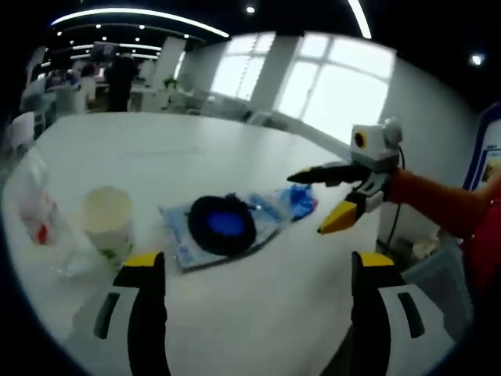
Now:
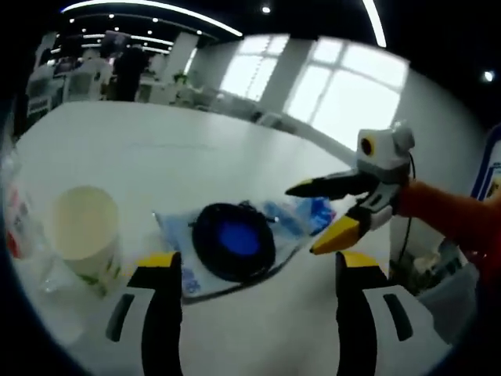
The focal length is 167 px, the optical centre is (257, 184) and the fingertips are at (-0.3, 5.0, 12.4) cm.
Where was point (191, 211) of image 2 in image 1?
[186, 204]
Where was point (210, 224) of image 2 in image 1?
[201, 213]
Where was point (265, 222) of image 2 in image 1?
[247, 210]
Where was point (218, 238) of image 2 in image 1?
[208, 223]
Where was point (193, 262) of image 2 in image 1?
[188, 242]
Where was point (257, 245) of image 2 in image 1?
[241, 228]
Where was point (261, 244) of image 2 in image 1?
[245, 227]
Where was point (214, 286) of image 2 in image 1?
[205, 258]
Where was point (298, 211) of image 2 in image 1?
[280, 201]
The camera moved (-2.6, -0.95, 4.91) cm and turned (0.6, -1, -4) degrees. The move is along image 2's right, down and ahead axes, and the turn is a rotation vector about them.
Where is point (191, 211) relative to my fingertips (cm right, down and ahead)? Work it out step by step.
In image 1: (186, 204)
Lens distortion: too large to triangulate
Estimated depth ~ 21.9 cm
Right of the camera ~ -9.2 cm
Down from the camera ~ 3.9 cm
Offset = (right, down, depth) - fingertips = (-9.2, 3.9, 21.9) - (-0.3, 5.0, 12.4) = (-8.9, -1.1, 9.5) cm
Between the fingers? no
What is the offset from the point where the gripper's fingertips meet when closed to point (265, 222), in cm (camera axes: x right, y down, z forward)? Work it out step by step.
In image 1: (247, 210)
Lens distortion: small
Corrected for the turn = (247, 210) rotated by (-0.6, 1, 4) degrees = (248, 211)
Disparity in x = 248 - 265 = -17 px
Pixels from centre = 248 - 257 = -9 px
Depth = (focal length * move right - pixels from centre * move ahead) / disparity = (167 * (-2.6) - (-9) * 4.91) / (-17) = (-434.2 - (-44.19)) / (-17) = -390.01 / (-17) = 22.9 cm
Right of the camera ~ 1.2 cm
Down from the camera ~ 5.4 cm
Offset = (right, down, depth) - fingertips = (1.2, 5.4, 22.9) - (-0.3, 5.0, 12.4) = (1.5, 0.4, 10.5) cm
Between the fingers? no
